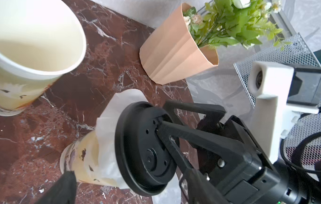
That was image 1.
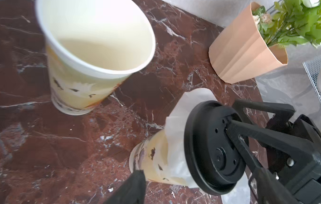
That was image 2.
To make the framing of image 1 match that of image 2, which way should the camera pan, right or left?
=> left
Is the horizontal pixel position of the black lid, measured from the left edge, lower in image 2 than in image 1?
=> no
